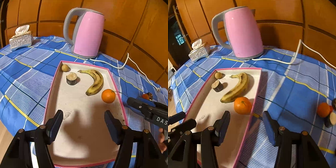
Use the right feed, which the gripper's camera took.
(1) Check: the cut brown round seen at (x=217, y=86) nearer than 50 centimetres to camera?
Solution: Yes
(2) Check: the surface at (x=299, y=114) nearer than 10 centimetres to camera?
Solution: No
(3) Check: the surface at (x=300, y=101) nearer than 40 centimetres to camera?
Solution: Yes
(4) Check: the pink-rimmed white tray seen at (x=211, y=104) nearer than 42 centimetres to camera?
Solution: Yes
